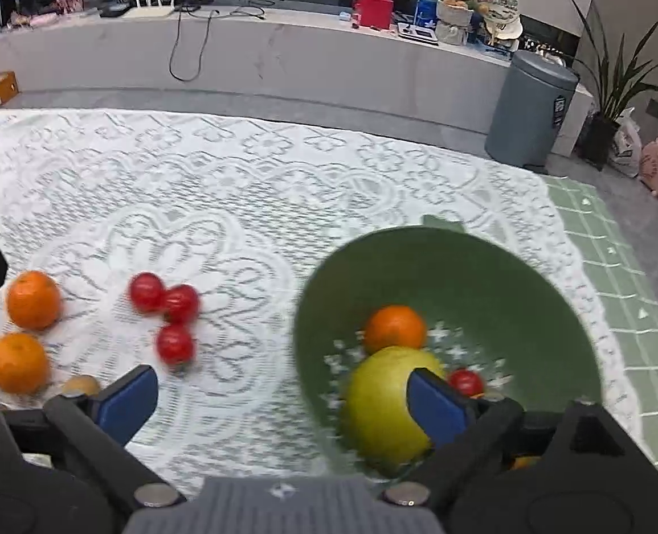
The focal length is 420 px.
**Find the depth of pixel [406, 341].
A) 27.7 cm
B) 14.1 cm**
A

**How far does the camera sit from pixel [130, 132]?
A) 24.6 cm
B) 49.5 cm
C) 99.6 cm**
B

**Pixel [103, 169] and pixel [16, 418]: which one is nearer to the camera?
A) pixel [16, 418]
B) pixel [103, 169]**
A

